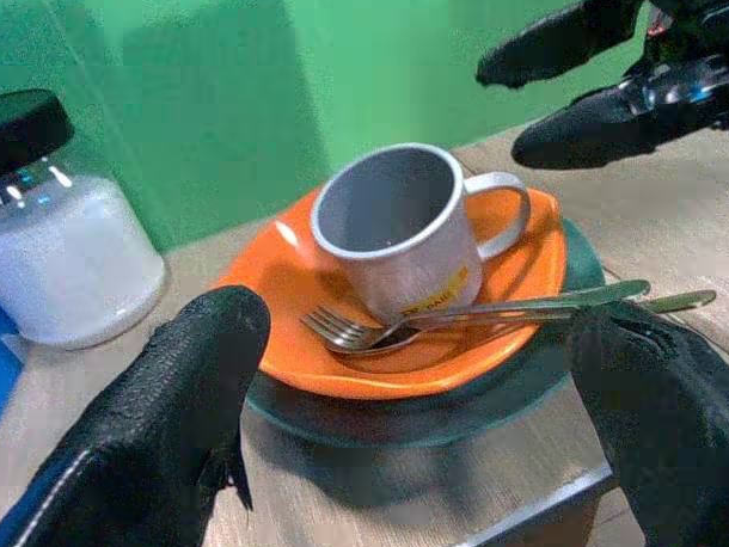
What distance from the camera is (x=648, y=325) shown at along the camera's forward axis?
0.261 feet

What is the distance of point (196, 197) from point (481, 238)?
0.266 meters

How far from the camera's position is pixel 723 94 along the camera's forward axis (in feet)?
0.517

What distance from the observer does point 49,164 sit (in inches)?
12.01

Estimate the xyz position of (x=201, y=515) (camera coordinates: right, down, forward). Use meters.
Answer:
(-0.024, 0.035, 0.071)

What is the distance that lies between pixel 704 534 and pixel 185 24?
40.9cm

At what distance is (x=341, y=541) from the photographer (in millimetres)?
224

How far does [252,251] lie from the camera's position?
0.299 m

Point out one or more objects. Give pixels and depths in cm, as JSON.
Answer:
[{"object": "spoon", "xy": [685, 301], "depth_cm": 18.3}, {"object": "fork", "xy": [347, 331], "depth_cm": 28.4}]

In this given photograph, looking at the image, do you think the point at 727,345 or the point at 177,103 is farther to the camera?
the point at 177,103

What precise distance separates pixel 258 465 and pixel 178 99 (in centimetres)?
28.4

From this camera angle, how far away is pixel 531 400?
0.726 ft

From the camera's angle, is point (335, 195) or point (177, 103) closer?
point (335, 195)

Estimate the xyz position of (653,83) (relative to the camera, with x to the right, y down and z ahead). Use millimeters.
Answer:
(97, -64, 163)

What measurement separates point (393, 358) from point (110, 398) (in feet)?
0.689

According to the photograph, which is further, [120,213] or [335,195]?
[120,213]

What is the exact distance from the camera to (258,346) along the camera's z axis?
0.097m

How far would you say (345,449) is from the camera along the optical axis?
0.256 meters
